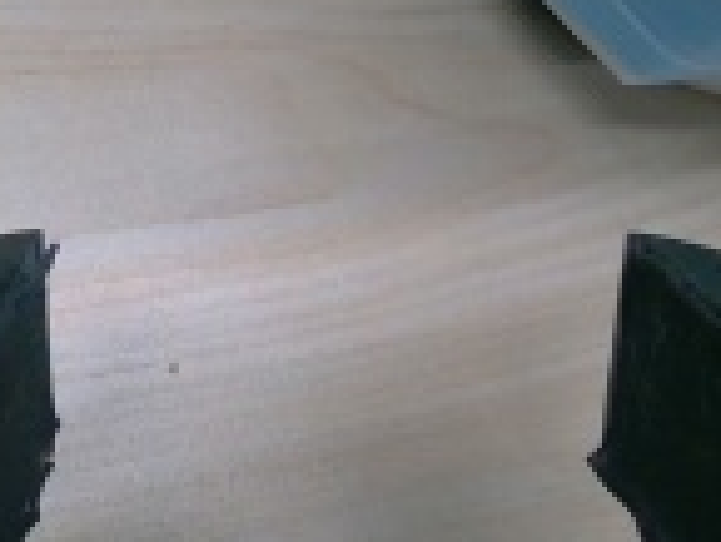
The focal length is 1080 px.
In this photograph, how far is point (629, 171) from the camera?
0.159 metres

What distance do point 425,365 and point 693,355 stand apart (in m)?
0.051

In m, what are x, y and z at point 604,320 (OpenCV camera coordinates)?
(0.031, 0.006, 0.145)

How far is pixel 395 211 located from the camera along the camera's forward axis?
14.8cm

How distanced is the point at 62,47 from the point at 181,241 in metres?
0.038

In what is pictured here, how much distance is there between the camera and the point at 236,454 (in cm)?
12.6

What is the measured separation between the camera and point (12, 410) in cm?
8.2

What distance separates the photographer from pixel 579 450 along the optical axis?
13.5 centimetres

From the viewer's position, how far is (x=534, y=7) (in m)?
0.174

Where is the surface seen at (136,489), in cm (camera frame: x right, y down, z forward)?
(-2.6, 2.5, 12.2)

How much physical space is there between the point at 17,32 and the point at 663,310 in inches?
4.11

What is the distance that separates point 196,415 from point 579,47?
85mm

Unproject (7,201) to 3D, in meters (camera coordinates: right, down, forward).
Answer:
(-0.047, -0.009, 0.139)

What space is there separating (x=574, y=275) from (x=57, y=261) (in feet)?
0.223

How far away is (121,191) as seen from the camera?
143 mm

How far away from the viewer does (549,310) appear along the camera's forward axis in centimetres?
14.4

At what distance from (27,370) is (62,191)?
5.9 cm

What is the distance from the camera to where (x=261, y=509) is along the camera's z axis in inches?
4.87
